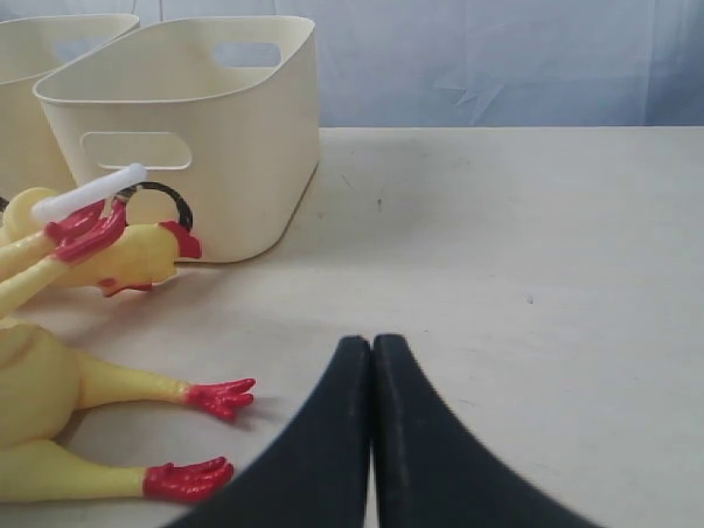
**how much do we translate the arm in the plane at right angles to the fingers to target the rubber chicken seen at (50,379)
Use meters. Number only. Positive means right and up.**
-0.168, -0.113

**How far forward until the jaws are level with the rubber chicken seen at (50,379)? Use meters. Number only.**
0.161

